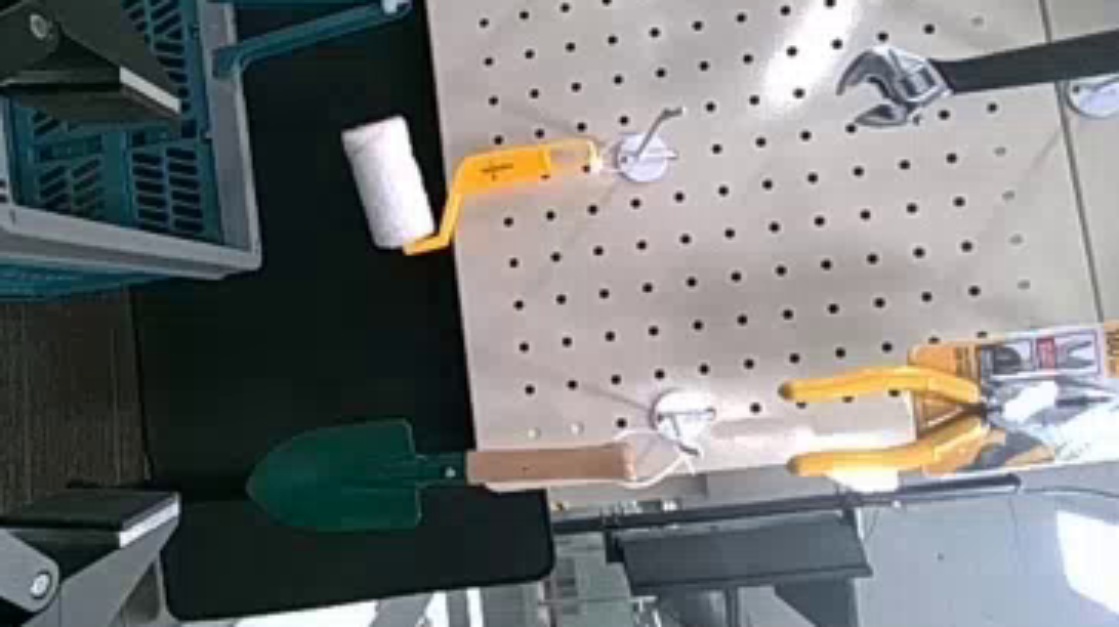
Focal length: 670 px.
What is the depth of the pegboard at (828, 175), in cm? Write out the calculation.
True span ≈ 38.6 cm
Opposite edges: (464, 217), (1066, 148)
Apparent span = √((1066 − 464)² + (217 − 148)²) = 606 px
Depth = focal length × true span ÷ apparent span = 670 × 38.6 ÷ 606 = 42.7 cm
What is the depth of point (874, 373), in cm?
33.5
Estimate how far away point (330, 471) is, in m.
0.370
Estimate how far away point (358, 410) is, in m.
0.480
